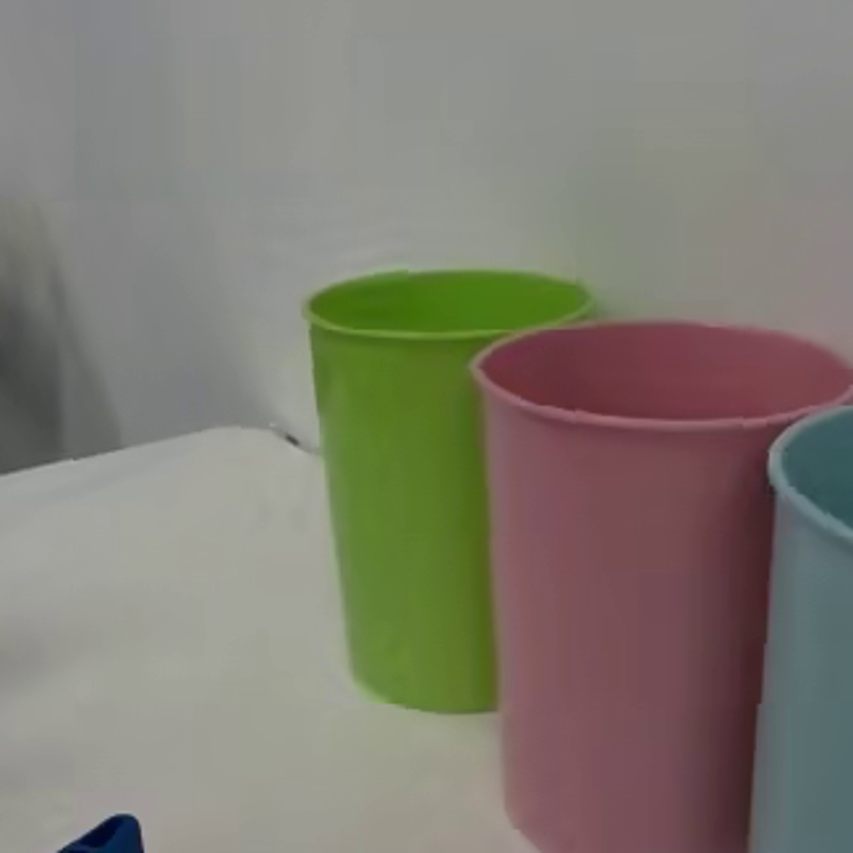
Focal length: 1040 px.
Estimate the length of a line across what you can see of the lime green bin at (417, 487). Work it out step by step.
True span ≈ 26.9 cm
Edges: (450, 270), (450, 713)
Span in pixels = 713 - 270 = 443 px
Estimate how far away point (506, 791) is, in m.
0.513
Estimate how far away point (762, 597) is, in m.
0.402
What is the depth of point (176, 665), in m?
0.641
